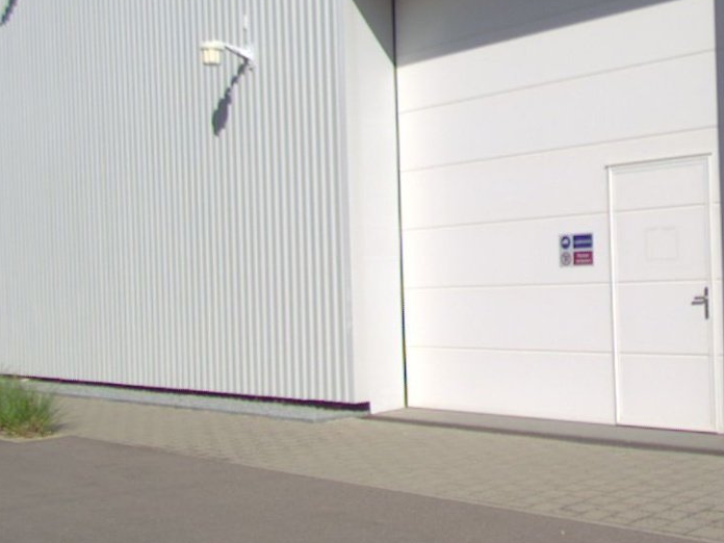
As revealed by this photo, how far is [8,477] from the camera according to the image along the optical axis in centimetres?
885

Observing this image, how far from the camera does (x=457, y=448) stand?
8.54 metres

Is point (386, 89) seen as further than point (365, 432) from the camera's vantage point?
Yes

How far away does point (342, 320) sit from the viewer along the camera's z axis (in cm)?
1091

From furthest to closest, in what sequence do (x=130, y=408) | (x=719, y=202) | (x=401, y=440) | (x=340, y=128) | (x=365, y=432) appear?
(x=130, y=408) > (x=340, y=128) > (x=365, y=432) > (x=401, y=440) > (x=719, y=202)

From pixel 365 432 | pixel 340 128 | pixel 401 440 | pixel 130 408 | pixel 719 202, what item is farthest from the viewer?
pixel 130 408

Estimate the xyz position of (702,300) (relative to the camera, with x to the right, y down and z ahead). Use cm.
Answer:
(279, 23, 817)

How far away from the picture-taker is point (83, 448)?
10.0m

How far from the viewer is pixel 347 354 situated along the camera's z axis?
35.6 feet

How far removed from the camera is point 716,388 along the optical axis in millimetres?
8082

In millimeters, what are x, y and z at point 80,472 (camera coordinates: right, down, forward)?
(-2151, 1551, 8817)

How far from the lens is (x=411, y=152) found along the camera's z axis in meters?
11.1

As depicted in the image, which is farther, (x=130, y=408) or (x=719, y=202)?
(x=130, y=408)

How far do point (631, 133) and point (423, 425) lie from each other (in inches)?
134

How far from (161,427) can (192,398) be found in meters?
2.25

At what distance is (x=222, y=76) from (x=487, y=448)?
616 cm

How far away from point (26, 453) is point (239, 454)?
2123 millimetres

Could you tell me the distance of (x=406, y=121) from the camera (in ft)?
36.5

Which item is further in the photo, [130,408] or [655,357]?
[130,408]

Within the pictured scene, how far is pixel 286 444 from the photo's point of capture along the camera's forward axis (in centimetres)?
951

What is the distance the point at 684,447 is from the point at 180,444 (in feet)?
15.1

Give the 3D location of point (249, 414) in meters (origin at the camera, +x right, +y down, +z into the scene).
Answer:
(-1.14, 1.49, 11.50)

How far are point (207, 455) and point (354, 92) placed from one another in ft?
12.8
